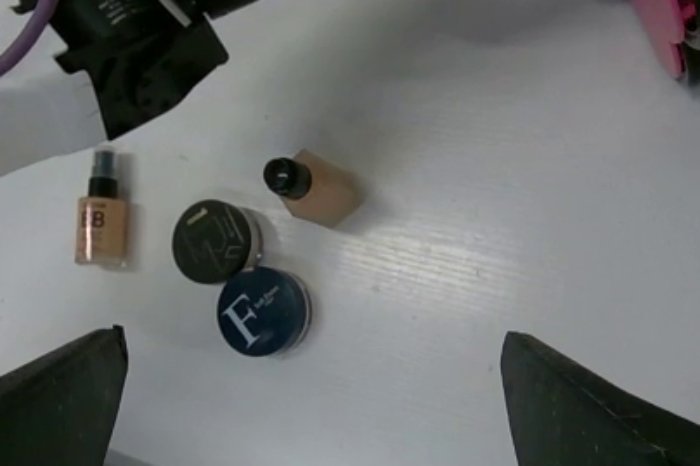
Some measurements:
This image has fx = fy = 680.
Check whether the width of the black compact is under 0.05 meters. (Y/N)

N

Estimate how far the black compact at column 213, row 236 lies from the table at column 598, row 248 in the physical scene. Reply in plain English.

It's about 0.259 meters.

